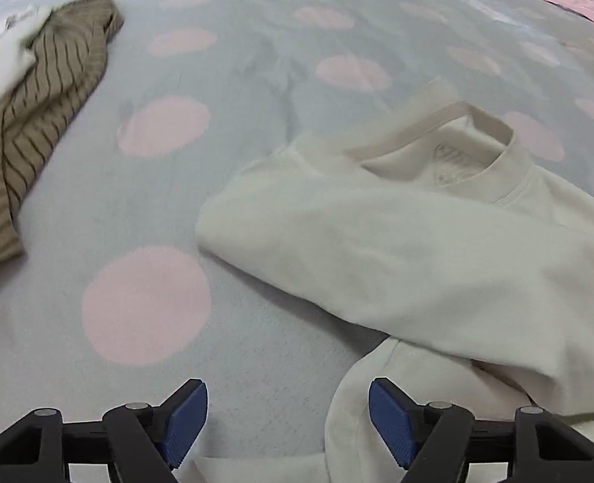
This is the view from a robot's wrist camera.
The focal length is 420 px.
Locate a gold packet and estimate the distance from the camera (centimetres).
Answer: No gold packet in view, so I can't say.
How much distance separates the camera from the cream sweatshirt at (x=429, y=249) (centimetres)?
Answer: about 18.7 centimeters
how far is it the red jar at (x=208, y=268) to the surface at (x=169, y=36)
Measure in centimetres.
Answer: This photo doesn't show any red jar.
